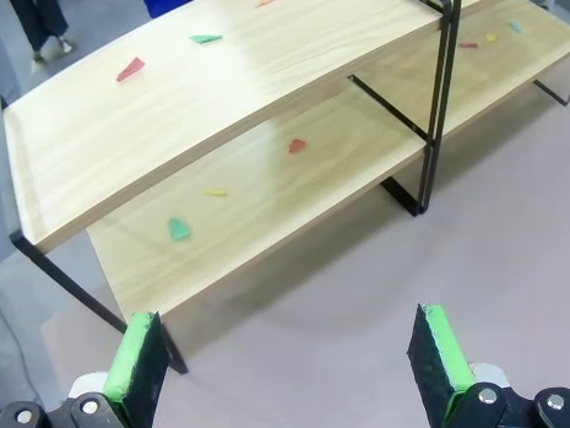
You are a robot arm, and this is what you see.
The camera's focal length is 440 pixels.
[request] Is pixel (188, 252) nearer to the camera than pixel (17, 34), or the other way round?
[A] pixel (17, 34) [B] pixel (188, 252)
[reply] B
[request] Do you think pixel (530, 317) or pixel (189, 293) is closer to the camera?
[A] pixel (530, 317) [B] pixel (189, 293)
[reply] B
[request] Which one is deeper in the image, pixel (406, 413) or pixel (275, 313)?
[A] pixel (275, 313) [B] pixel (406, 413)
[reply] A
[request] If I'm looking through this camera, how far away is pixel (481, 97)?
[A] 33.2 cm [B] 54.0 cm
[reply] B
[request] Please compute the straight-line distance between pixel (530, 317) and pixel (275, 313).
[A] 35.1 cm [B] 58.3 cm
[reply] A
